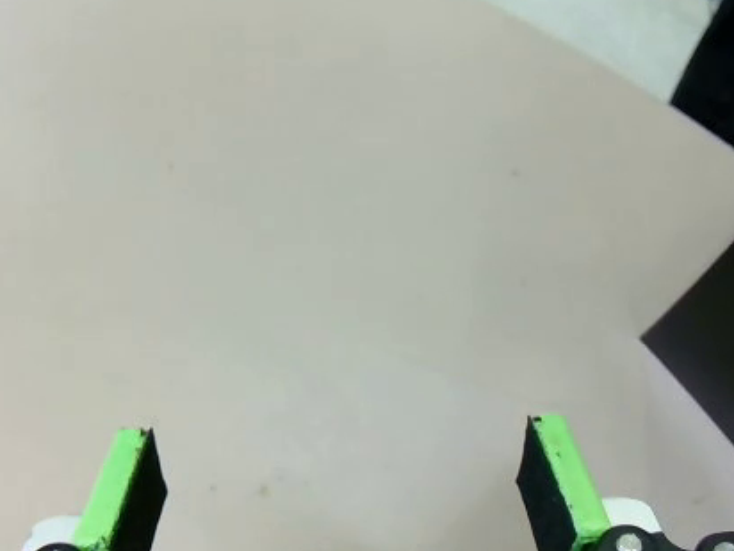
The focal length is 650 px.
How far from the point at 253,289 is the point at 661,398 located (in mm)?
218

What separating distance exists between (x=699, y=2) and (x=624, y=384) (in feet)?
5.075

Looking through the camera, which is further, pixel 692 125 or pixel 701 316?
pixel 692 125

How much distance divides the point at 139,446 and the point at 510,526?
0.218 m

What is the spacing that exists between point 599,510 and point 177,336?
273 mm

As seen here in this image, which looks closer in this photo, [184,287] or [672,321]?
[672,321]

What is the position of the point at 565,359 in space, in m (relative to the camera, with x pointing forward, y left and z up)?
(0.310, -0.099, -0.041)

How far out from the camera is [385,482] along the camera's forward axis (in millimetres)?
299

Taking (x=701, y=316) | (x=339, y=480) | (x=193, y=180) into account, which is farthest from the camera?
(x=193, y=180)

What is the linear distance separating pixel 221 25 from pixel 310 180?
0.140 m

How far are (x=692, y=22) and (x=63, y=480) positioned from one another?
5.412 feet

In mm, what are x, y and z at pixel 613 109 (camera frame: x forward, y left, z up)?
(353, -145, 95)

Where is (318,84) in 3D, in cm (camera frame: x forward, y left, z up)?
(38.0, 2.8, 11.5)

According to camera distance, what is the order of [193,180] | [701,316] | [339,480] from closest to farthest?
[701,316], [339,480], [193,180]

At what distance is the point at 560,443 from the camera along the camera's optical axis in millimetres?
122

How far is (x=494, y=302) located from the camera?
12.74 inches

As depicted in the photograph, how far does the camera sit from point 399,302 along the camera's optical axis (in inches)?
12.94

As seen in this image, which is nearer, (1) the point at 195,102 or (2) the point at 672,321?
(2) the point at 672,321

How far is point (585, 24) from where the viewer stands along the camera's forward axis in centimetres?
143.2

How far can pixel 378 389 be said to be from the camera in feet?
1.033

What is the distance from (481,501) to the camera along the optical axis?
0.955 feet

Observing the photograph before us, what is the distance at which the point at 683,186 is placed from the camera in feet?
1.093

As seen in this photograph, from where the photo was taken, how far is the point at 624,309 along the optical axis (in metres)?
0.315
